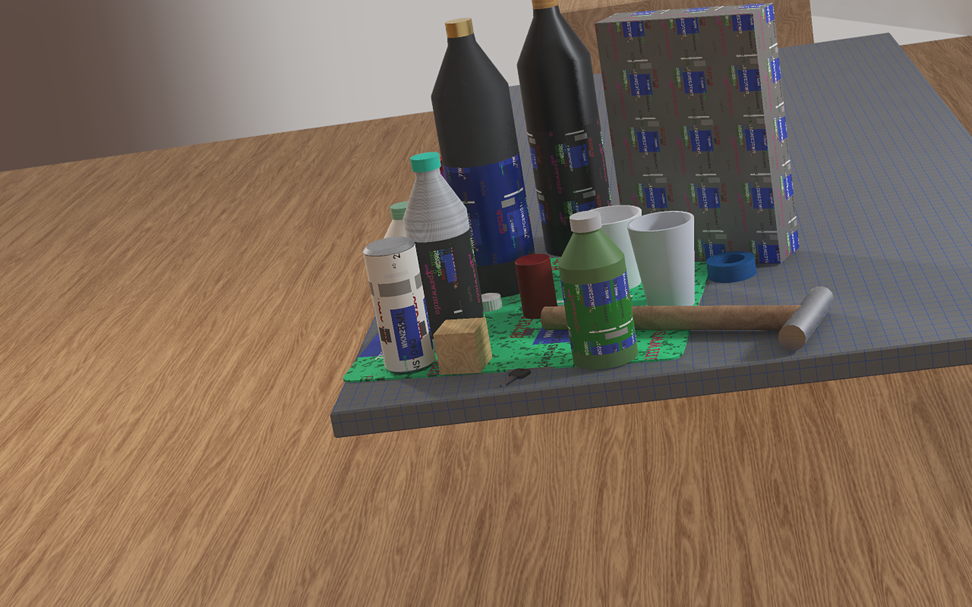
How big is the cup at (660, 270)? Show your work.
Physical size ≈ 10.4 cm
Endpoints: (660, 212), (661, 305)
Size in pixels = √((661 - 660)² + (305 - 212)²) = 93 px
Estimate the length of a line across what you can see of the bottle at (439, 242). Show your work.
Physical size ≈ 17.4 cm
Endpoints: (423, 153), (453, 318)
Size in pixels = √((453 - 423)² + (318 - 153)²) = 168 px
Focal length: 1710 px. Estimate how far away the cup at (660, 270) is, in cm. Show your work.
Depth = focal length · physical size / size in pixels = 1710 · 10.4 / 93 = 191.2 cm
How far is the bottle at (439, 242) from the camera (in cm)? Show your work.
Depth = focal length · physical size / size in pixels = 1710 · 17.4 / 168 = 177.1 cm
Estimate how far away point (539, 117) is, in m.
2.015
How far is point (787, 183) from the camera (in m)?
1.907
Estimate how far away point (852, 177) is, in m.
2.195
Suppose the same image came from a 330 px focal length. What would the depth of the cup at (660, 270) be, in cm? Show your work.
Depth = focal length · physical size / size in pixels = 330 · 10.4 / 93 = 36.9 cm
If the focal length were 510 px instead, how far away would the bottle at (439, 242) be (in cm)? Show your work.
Depth = focal length · physical size / size in pixels = 510 · 17.4 / 168 = 52.8 cm
